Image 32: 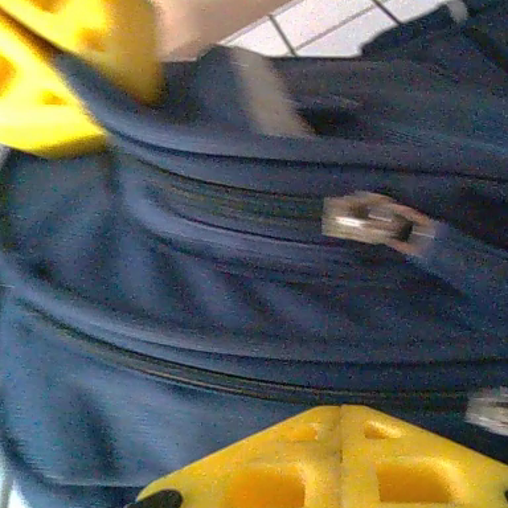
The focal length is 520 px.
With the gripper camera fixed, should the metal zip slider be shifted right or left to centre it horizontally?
Left

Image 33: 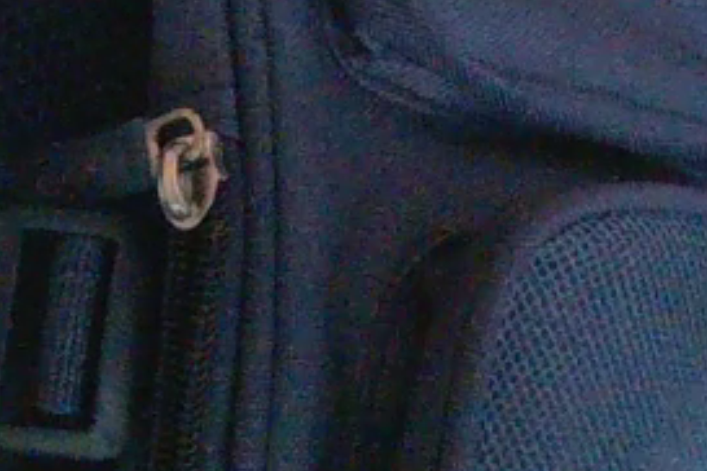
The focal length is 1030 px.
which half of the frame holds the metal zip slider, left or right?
Left

